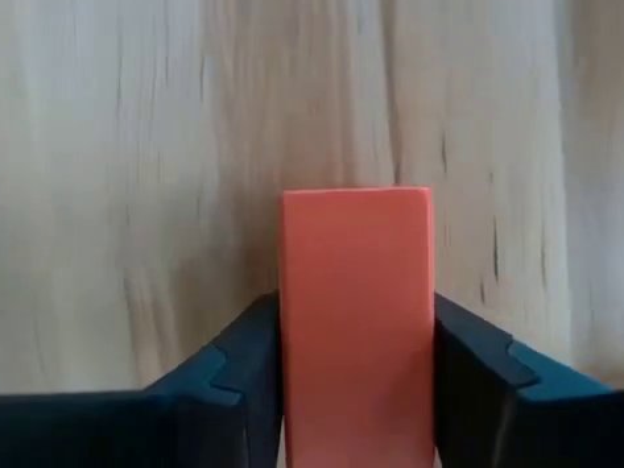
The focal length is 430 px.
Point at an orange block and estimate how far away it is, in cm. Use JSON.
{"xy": [355, 231], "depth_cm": 7.8}
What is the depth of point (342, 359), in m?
0.078
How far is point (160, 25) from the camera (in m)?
0.097
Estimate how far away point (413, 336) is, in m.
0.078
